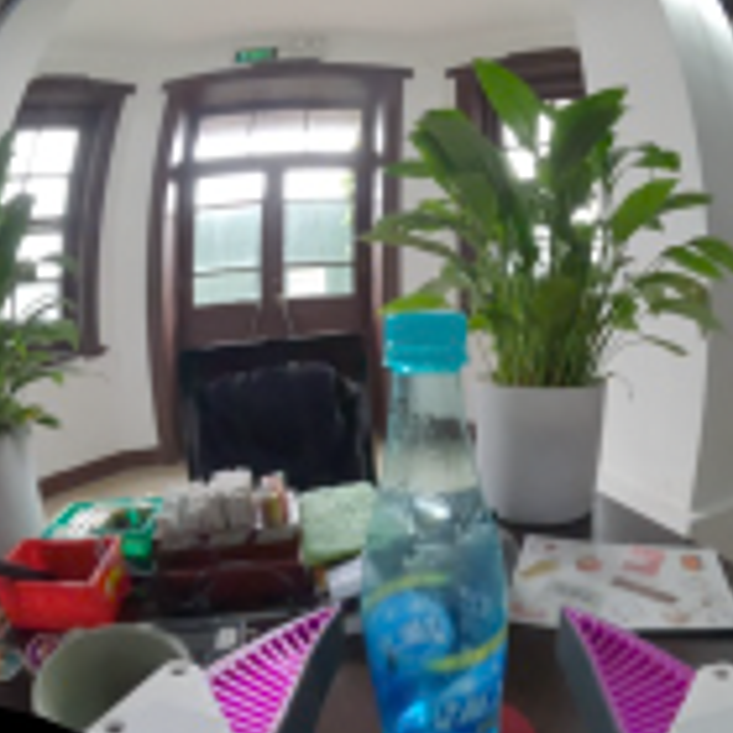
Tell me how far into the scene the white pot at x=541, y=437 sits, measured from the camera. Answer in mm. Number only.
449
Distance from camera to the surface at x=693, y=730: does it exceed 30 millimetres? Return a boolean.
True
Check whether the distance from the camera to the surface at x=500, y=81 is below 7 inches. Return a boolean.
False
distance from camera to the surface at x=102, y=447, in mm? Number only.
3216
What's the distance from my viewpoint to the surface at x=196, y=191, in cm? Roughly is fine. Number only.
342
